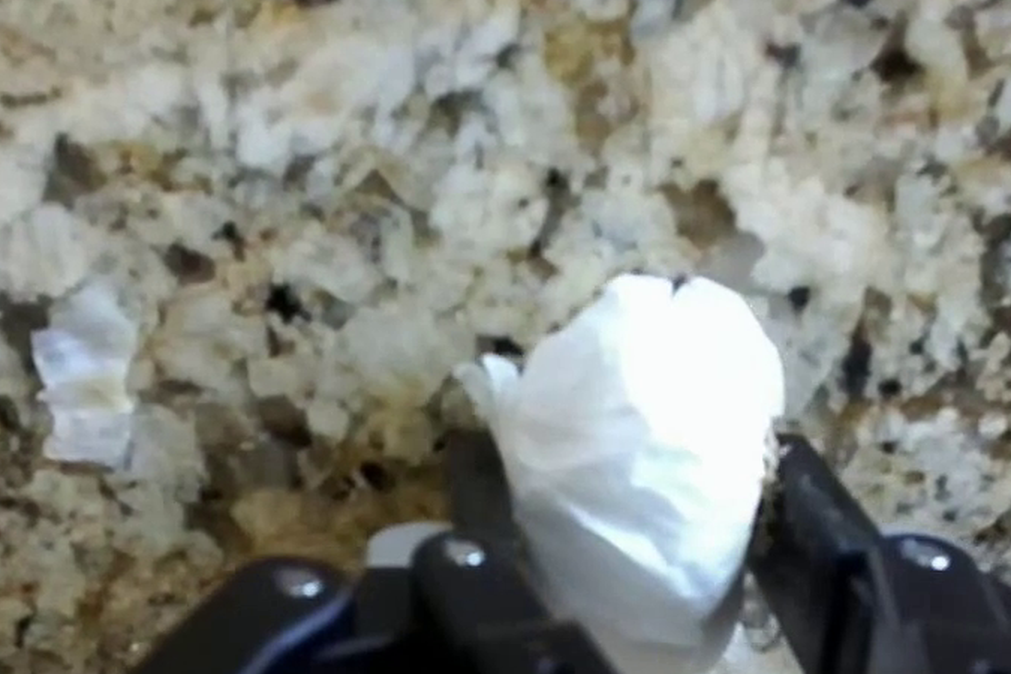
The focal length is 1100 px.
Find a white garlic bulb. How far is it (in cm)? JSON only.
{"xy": [644, 445], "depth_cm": 13.1}
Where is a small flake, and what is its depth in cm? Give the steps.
Location: (86, 378)
Opposite edges: (85, 283), (85, 463)
Span in the image = 463 - 283 = 180 px
Real span ≈ 2.8 cm
Distance = focal length × real span / span in the image = 1100 × 2.8 / 180 = 17.1 cm
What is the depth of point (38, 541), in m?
0.18
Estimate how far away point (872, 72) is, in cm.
15.9
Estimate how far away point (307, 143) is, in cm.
15.9
